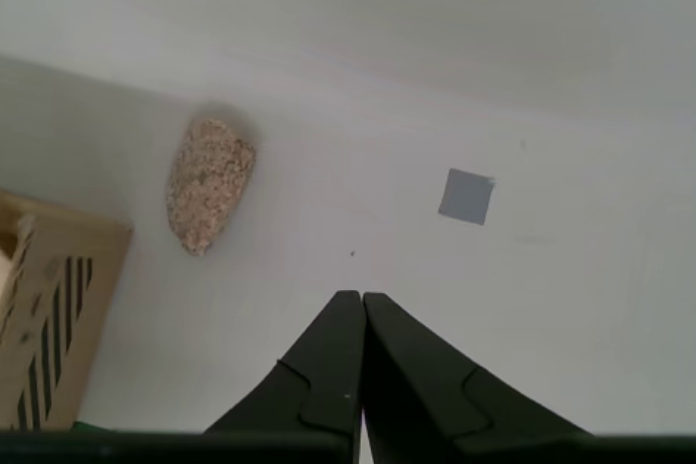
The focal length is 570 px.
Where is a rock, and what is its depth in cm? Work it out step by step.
Location: (209, 176)
Opposite edges: (178, 236), (231, 129)
Apparent size = √((231 - 178)² + (236 - 129)²) = 119 px
Actual size ≈ 6.2 cm
Depth = focal length · actual size / apparent size = 570 · 6.2 / 119 = 29.7 cm
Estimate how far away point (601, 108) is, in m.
0.308
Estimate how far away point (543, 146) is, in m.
0.308
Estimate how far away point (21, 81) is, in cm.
32.7
